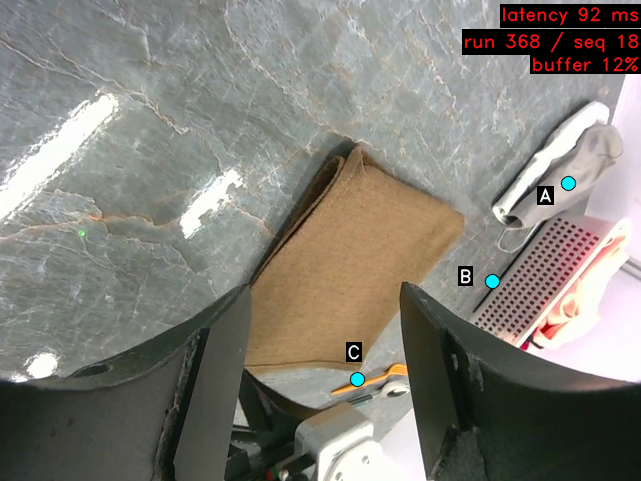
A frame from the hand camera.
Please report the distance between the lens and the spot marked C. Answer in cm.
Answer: Around 59.6 centimetres.
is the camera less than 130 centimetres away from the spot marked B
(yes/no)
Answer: Yes.
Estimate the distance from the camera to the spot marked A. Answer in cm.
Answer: Around 55.0 centimetres.
